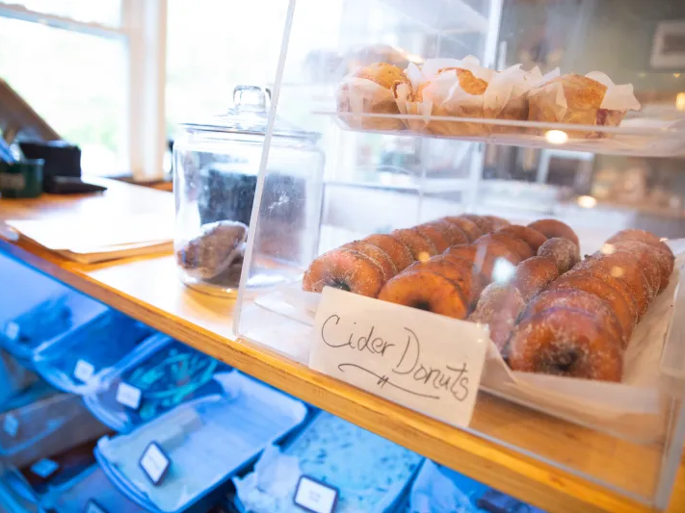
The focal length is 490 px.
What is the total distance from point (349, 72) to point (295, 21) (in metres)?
0.12

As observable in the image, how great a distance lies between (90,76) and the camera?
3583mm

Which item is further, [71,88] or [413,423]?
[71,88]

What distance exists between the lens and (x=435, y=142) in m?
1.03

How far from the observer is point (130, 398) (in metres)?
1.15

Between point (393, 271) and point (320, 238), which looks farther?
point (320, 238)

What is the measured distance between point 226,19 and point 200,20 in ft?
0.71

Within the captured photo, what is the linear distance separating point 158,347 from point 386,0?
0.94m

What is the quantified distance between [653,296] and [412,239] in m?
0.32

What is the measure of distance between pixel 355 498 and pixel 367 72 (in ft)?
2.21

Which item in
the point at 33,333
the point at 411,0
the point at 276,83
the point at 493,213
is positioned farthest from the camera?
the point at 33,333

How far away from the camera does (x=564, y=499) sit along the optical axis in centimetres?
38

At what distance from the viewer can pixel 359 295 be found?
509 millimetres

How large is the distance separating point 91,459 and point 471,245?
1168mm

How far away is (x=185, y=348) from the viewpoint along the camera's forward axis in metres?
1.21

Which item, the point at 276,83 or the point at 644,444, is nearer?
the point at 644,444

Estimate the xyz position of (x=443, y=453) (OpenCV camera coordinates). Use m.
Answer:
(0.09, 0.17, 0.43)

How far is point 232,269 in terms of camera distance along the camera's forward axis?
836mm

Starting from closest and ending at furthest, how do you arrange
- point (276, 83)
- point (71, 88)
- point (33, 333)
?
point (276, 83) → point (33, 333) → point (71, 88)

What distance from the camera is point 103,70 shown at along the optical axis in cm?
365

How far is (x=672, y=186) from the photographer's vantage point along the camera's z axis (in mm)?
677

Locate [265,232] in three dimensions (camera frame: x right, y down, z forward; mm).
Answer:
(-111, -35, 702)

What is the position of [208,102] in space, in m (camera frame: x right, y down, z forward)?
(-1.09, -1.26, 3.97)
